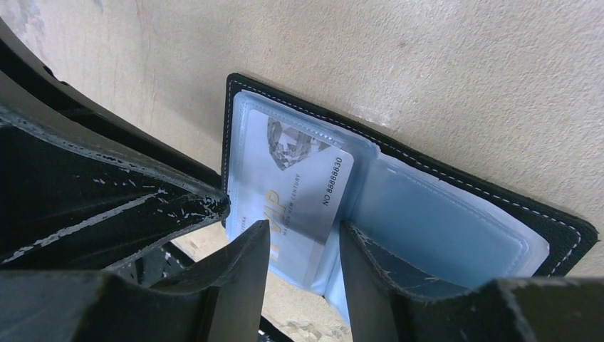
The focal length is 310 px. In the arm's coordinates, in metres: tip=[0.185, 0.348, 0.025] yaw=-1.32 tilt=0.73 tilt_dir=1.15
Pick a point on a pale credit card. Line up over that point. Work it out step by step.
Pale credit card: at (288, 187)
Spot straight below the gripper: (306, 227)
Error right in the picture ≈ -0.010 m
Error up in the picture ≈ 0.020 m
Picture right, in the arm's axes = (cos(yaw), sin(yaw)) = (cos(-1.32), sin(-1.32)) = (0.248, -0.969)
Picture up, in the arm's axes = (-sin(yaw), cos(yaw)) = (0.969, 0.248)
Move = error right × picture right + error up × picture up = -0.010 × (0.248, -0.969) + 0.020 × (0.969, 0.248) = (0.017, 0.015) m
New position = tip + move = (0.185, 0.348) + (0.017, 0.015) = (0.202, 0.363) m
Length of the move = √(0.017² + 0.015²) = 0.023 m
Lined up already (within 0.02 m)? 0.023 ≥ 0.02, so no
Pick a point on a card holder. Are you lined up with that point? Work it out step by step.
Card holder: at (471, 231)
Spot straight below the gripper: (306, 227)
Error right in the picture ≈ 0.068 m
Error up in the picture ≈ 0.019 m
Picture right, in the arm's axes = (cos(yaw), sin(yaw)) = (cos(-1.32), sin(-1.32)) = (0.248, -0.969)
Picture up, in the arm's axes = (-sin(yaw), cos(yaw)) = (0.969, 0.248)
Move = error right × picture right + error up × picture up = 0.068 × (0.248, -0.969) + 0.019 × (0.969, 0.248) = (0.035, -0.061) m
New position = tip + move = (0.185, 0.348) + (0.035, -0.061) = (0.220, 0.287) m
Length of the move = √(0.035² + (-0.061)²) = 0.070 m
Lined up (within 0.02 m)? 0.070 ≥ 0.02, so no
